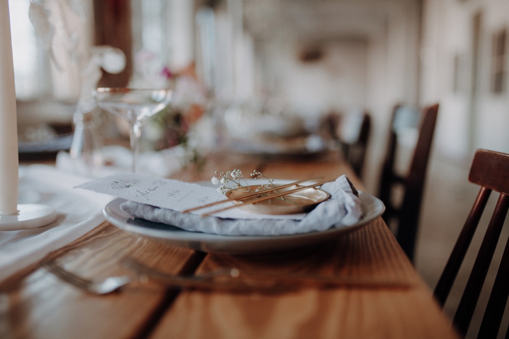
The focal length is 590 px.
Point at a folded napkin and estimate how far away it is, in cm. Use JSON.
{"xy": [311, 222], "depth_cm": 51.6}
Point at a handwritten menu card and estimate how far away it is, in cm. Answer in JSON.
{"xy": [170, 195], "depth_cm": 60.2}
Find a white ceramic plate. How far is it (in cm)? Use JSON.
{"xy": [233, 240], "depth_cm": 49.6}
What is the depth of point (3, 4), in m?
0.647
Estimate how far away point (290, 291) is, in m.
0.473
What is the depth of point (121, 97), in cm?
75.3
